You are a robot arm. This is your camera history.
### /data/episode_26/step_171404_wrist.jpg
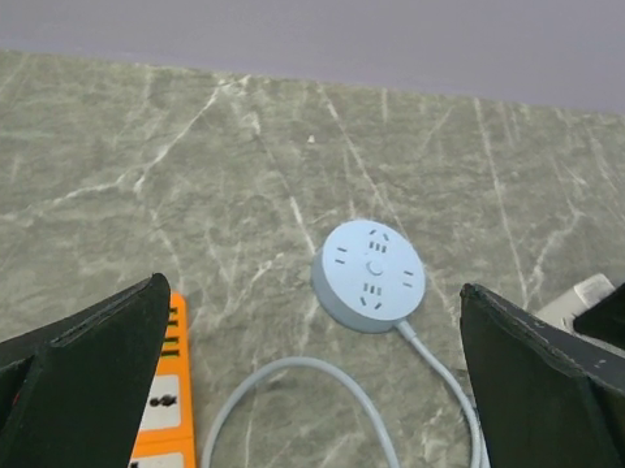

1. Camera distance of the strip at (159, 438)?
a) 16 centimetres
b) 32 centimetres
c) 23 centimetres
b
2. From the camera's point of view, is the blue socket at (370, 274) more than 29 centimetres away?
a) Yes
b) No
a
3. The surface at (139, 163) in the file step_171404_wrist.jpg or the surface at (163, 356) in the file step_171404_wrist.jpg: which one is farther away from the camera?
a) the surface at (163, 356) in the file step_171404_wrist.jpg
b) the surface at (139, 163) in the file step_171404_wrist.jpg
b
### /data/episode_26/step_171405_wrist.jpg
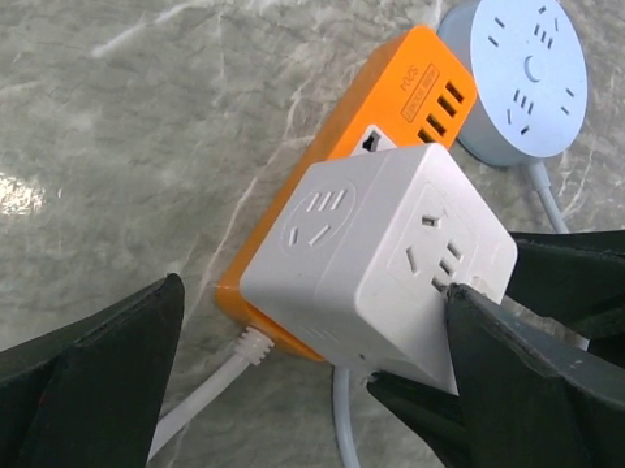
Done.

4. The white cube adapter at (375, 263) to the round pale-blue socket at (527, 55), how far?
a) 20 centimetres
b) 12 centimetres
a
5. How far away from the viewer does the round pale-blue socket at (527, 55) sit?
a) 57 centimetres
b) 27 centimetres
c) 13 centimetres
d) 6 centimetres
b
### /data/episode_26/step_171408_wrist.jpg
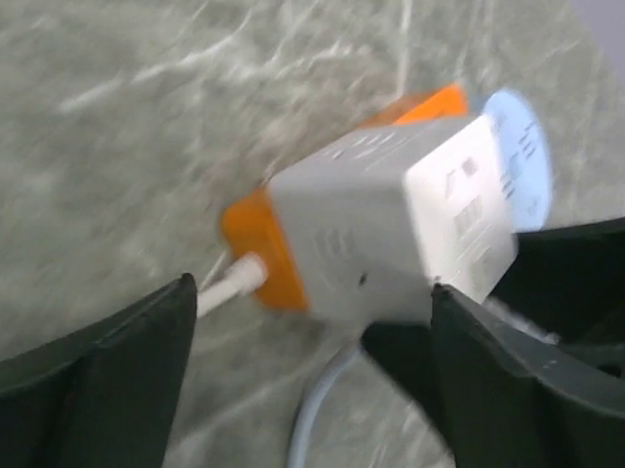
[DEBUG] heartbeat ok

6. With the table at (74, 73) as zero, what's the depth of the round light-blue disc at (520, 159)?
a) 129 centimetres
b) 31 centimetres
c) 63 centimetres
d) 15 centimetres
d
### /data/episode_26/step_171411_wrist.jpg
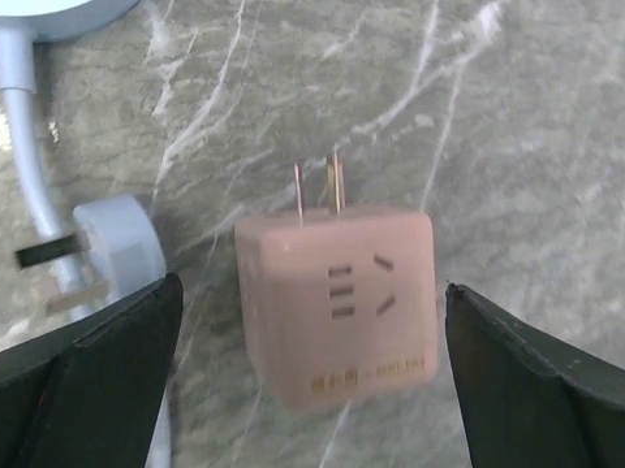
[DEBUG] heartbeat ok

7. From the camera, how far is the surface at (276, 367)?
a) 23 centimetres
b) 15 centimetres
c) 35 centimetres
b
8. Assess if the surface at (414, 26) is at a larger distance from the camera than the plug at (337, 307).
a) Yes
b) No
a
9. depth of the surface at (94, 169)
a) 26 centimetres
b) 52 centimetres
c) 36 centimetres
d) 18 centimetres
d
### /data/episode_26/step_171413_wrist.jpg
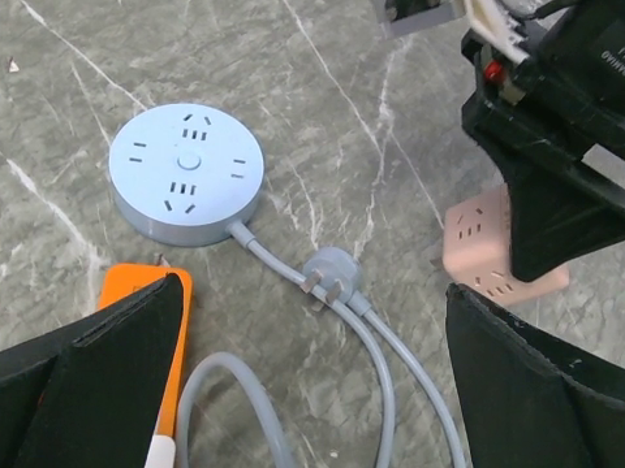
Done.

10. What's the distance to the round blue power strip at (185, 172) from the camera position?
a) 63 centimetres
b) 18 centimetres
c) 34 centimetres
c
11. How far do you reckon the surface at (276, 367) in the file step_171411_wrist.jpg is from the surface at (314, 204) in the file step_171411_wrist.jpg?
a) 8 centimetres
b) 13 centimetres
a
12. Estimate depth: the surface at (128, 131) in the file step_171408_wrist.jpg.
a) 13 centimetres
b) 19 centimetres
b
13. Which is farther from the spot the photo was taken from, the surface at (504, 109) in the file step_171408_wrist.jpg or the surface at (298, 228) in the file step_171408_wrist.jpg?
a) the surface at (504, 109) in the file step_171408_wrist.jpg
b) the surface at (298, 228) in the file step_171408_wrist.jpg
a
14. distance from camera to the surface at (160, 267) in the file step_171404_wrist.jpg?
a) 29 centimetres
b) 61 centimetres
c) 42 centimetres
c
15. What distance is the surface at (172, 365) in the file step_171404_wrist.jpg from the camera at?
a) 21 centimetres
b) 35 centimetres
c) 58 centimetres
b
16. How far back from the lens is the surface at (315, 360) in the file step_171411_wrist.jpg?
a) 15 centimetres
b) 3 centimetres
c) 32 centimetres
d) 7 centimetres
a
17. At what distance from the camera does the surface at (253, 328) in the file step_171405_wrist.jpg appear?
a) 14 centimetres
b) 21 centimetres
b
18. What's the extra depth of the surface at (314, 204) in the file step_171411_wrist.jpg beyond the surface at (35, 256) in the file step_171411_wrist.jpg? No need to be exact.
6 centimetres
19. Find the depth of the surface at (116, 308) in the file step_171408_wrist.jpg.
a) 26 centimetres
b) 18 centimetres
b
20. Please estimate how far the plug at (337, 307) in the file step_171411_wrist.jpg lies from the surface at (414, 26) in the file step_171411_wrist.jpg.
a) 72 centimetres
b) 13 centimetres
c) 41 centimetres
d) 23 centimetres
b
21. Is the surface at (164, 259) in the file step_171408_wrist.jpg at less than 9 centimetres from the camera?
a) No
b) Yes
a
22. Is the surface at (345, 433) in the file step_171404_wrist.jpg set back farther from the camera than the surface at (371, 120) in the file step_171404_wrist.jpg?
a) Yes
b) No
b
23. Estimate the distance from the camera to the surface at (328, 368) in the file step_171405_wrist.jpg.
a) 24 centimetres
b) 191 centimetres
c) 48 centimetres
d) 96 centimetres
a
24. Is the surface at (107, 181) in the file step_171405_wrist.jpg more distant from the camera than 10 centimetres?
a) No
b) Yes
b
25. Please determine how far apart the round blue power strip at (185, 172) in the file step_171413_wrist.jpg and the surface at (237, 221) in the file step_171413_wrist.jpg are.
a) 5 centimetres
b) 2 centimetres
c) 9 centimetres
a
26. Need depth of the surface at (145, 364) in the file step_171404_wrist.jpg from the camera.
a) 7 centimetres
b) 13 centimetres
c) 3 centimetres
b
